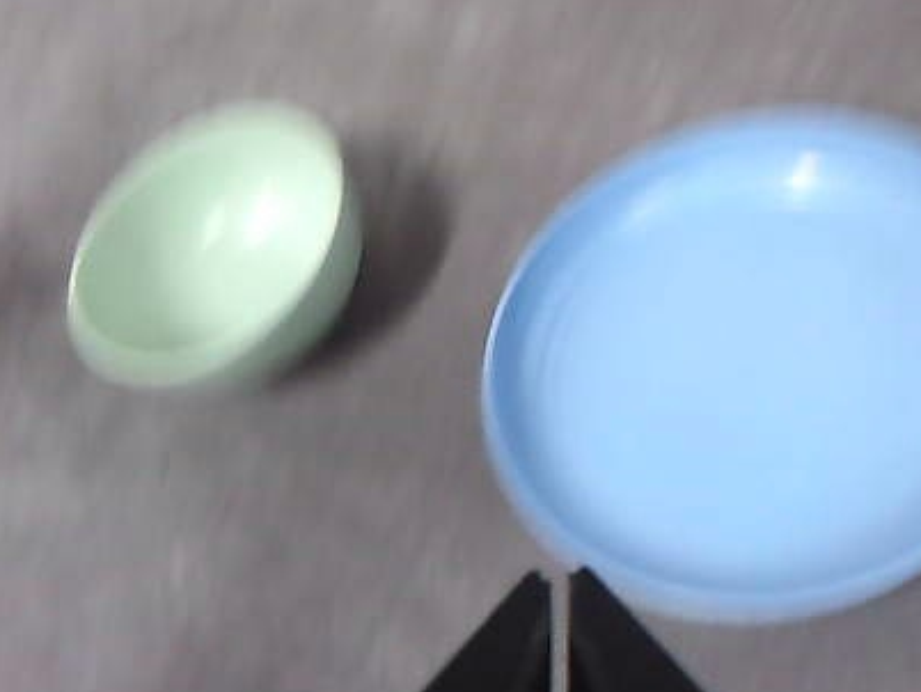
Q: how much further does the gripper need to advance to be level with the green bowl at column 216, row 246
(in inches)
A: Still 15.3 in.
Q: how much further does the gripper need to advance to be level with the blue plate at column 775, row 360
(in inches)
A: Still 10.0 in.
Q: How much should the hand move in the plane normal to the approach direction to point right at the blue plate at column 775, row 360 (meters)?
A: It's 0.082 m right and 0.069 m down.
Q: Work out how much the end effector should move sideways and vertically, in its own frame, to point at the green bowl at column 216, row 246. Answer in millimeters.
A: The gripper should go 165 mm left and 61 mm down.
